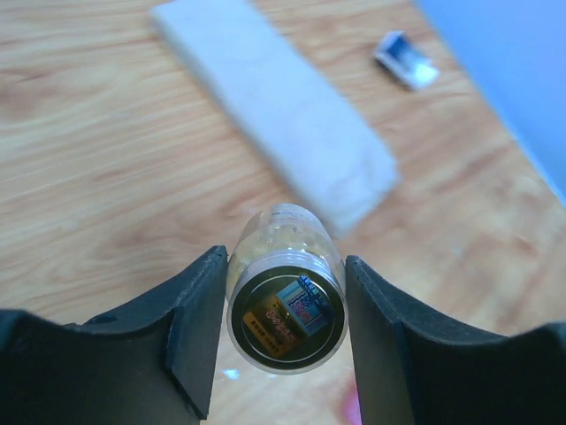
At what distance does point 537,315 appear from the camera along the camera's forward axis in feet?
1.58

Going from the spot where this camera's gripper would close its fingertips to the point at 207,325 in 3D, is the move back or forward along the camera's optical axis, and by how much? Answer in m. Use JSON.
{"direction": "back", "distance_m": 0.042}

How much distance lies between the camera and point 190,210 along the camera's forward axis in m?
0.35

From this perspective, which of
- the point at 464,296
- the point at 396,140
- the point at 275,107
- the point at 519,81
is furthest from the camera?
the point at 519,81

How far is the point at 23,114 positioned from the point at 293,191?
273mm

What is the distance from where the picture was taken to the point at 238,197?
1.216ft

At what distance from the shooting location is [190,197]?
1.151 feet

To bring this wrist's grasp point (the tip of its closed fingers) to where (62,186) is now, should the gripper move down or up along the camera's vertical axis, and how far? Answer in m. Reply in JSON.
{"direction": "up", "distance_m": 0.045}

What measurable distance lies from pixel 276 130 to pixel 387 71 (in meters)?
0.27

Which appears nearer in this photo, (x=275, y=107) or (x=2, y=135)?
(x=2, y=135)

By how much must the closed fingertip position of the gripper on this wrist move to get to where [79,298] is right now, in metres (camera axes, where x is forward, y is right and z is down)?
(0.133, -0.172, 0.050)

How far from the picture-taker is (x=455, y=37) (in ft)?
2.32

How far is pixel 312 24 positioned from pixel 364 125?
0.20 meters

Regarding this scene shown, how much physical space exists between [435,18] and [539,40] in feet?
0.67

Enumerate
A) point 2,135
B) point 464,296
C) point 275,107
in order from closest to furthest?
1. point 2,135
2. point 275,107
3. point 464,296

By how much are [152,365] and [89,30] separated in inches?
17.08

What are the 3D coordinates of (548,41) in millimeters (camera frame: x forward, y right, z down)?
(598, 456, -305)

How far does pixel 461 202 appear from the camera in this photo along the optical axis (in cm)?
50.6

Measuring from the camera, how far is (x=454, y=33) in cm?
70.7

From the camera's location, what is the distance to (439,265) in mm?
445

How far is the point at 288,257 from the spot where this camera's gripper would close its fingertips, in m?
0.03

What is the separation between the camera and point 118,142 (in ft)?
1.12

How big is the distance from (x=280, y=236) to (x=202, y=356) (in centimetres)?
5.3

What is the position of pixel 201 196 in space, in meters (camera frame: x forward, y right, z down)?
(0.355, -0.090, -0.020)

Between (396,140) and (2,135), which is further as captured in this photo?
(396,140)

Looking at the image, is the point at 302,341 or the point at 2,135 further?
the point at 2,135

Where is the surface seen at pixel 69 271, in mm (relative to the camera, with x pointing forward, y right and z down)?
(286, -183, 47)
